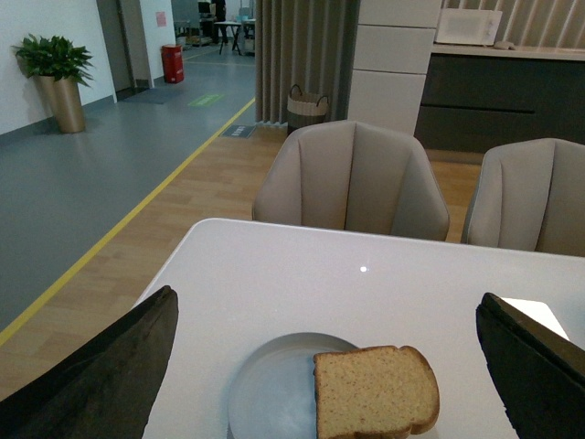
depth at point <234, 250>:
74 centimetres
point <358, 124> z distance from camera:
94 centimetres
distance point <558, 357> to point <256, 339>:
49 centimetres
